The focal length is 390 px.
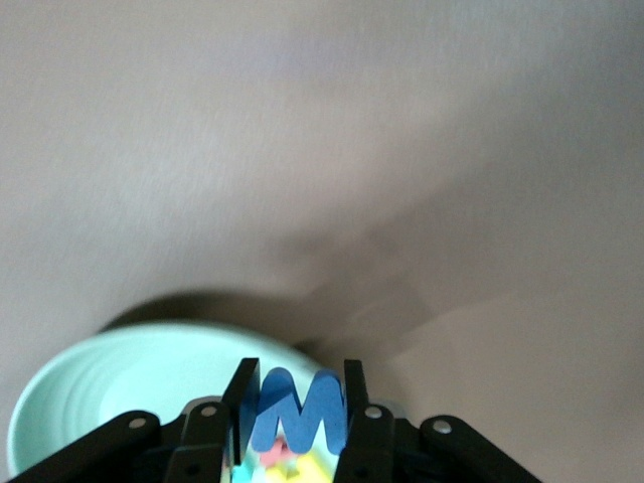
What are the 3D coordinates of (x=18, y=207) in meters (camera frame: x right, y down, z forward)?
(-0.144, -0.018, 0.182)

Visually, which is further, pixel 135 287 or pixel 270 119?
pixel 135 287

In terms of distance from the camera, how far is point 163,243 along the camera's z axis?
18.3 centimetres

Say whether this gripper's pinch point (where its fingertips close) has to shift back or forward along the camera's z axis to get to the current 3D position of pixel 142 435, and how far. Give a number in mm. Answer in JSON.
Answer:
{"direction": "back", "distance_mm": 56}

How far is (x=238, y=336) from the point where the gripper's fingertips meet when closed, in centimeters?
3.6

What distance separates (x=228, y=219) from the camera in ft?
0.582

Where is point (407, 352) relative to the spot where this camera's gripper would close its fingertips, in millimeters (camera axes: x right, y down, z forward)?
(52, -8, 32)

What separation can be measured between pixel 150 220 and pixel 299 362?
9.4cm

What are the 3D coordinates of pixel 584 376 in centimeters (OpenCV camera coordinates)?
(13.1, 6.6, 19.6)

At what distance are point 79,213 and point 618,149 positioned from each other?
9.31 inches

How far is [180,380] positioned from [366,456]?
0.142 metres

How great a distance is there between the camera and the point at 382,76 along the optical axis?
0.154m

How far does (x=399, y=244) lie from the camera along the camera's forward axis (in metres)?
0.177

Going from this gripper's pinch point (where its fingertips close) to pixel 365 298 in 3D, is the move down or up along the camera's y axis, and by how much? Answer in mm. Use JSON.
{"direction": "up", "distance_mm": 37}

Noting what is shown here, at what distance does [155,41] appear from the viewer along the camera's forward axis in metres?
0.154

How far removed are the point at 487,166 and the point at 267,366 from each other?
0.136m

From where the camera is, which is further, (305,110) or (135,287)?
(135,287)

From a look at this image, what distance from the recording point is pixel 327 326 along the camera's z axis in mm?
193

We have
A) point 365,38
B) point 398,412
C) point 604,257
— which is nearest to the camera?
point 365,38

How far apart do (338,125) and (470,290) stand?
0.097 metres

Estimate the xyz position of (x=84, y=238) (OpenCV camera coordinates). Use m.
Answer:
(-0.115, -0.003, 0.185)

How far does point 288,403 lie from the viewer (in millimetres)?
145

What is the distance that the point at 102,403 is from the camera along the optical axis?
211 millimetres

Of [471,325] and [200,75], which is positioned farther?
[471,325]

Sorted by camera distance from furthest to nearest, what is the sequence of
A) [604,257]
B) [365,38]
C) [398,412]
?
[398,412] > [604,257] > [365,38]

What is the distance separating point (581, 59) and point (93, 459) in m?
0.207

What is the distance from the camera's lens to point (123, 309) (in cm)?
19.7
